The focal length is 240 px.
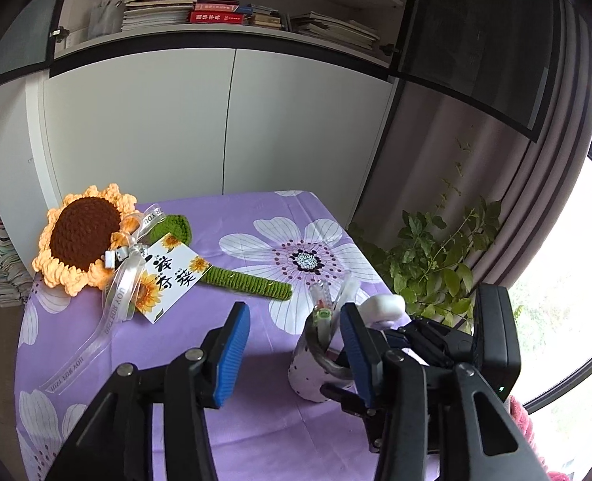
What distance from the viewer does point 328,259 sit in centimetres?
39.0

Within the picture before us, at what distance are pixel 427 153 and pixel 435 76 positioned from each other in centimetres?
25.9

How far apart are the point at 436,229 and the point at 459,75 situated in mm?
463

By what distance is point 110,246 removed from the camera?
0.26 meters

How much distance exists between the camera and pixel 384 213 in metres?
0.90

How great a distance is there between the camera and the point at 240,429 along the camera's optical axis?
0.582ft

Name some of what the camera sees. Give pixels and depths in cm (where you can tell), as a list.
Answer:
- crocheted sunflower (88, 238)
- potted green plant (435, 258)
- holder (312, 369): 17.2 cm

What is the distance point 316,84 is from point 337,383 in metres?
0.68

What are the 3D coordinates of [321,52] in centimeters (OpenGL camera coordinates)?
(7.0, 52.6, -52.5)

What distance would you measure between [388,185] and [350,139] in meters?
0.23

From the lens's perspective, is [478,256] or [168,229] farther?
[478,256]

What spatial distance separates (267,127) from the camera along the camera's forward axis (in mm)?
615

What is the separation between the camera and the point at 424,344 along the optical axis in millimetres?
183

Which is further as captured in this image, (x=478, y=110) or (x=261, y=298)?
(x=478, y=110)

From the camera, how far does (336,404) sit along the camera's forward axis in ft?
0.70

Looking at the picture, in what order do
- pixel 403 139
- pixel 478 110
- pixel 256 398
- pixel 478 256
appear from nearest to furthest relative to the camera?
pixel 256 398 < pixel 478 110 < pixel 478 256 < pixel 403 139

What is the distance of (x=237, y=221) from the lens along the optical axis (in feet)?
1.38

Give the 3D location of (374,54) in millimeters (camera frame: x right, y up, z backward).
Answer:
(275, 662, -638)
